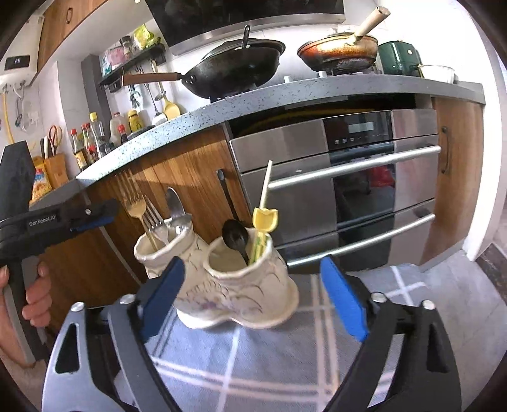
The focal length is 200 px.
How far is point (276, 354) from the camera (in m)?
0.189
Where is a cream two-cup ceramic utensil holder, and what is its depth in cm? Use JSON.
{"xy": [240, 294], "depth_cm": 18.6}
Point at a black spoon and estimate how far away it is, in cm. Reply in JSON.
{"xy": [236, 236], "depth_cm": 23.1}
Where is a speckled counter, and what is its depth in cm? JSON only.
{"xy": [285, 94], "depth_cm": 31.5}
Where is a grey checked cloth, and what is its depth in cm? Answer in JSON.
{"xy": [272, 358], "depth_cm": 18.6}
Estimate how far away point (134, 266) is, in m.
0.556
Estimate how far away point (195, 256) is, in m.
0.207
